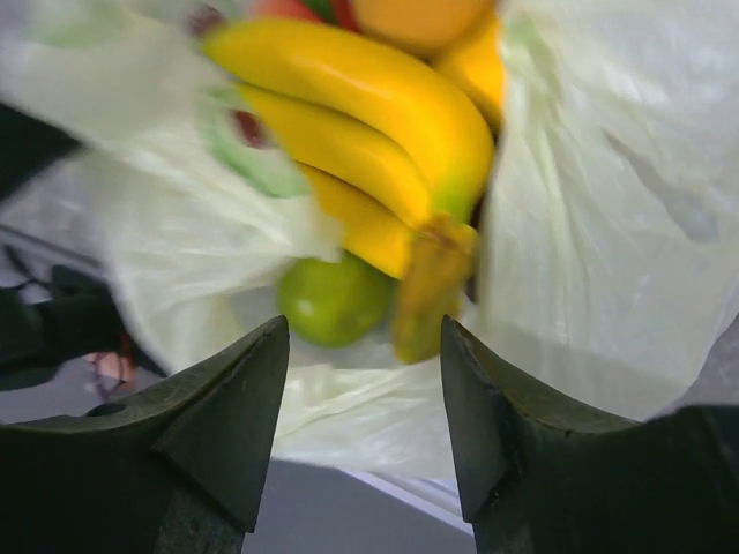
What distance is there between the round green fruit at 334,300 and the point at 575,409?

8.0 inches

By what amount is the round green fruit at 334,300 deeper than the point at 456,92?

2.5 inches

how about the point at 262,52, is it farther than 16 inches from the camera

no

Camera distance of the point at 409,351?

7.1 inches

Does the point at 383,102 appear deeper in the image than the point at 289,287?

no

What's the camera's distance to the point at 575,409?

3.1 inches

How long would a straight line from the point at 409,351 to the point at 383,102 be?

4.4 inches

Estimate how far the point at 456,92 lies from the point at 620,62 in the physical scene.

2.6 inches

